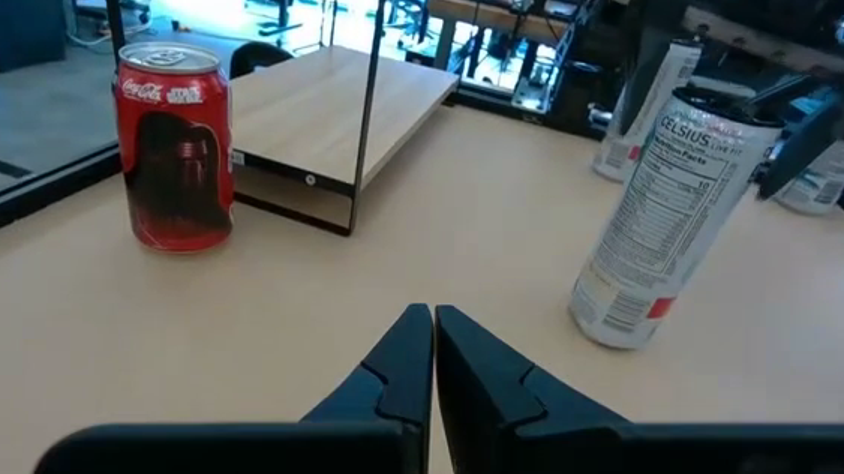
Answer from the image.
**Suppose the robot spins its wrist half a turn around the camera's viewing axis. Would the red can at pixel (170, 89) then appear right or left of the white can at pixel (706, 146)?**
Right.

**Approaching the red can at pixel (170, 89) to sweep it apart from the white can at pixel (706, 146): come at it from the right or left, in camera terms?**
Right.

